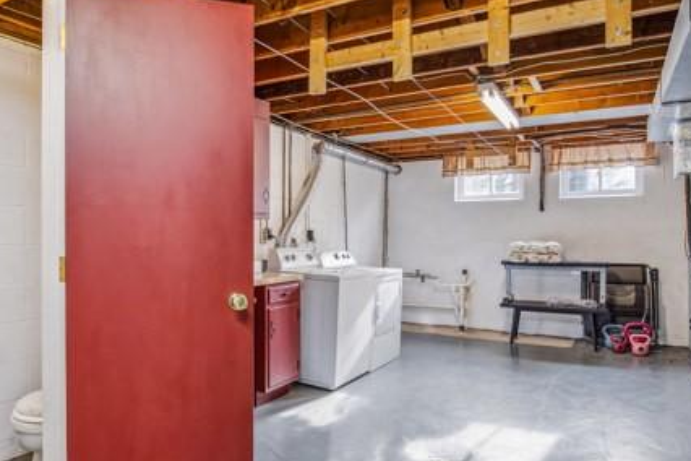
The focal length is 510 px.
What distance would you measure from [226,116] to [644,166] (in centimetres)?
586

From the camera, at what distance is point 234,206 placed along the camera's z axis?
6.56 feet

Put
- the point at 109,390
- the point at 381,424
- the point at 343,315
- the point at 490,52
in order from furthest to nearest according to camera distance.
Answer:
the point at 343,315
the point at 381,424
the point at 490,52
the point at 109,390

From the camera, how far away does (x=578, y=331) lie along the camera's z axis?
6.54 m

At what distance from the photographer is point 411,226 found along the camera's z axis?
7.48 metres

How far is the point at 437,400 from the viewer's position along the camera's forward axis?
13.0ft

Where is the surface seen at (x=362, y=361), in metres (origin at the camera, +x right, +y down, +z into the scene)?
(0.14, 1.16, 4.53)

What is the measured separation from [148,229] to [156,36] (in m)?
0.73

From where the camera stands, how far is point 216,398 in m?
1.98

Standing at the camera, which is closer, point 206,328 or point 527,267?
point 206,328

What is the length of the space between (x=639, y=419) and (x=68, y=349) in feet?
12.3

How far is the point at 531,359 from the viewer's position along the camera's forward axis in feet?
17.9

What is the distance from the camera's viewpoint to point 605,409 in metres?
3.94

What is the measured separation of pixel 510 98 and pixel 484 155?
6.88 feet

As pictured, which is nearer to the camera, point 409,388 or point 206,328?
point 206,328

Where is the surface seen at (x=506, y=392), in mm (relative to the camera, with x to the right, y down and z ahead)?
(1292, 1312, 4270)

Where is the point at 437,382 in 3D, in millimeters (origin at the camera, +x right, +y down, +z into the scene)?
(773, 1309, 4469)

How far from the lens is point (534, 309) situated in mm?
6023

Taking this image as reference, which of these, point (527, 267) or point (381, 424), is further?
point (527, 267)

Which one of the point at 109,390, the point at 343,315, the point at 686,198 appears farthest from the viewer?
the point at 686,198

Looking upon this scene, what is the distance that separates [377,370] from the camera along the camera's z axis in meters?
4.76

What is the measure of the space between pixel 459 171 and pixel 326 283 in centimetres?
341

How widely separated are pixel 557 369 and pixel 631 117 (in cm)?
258
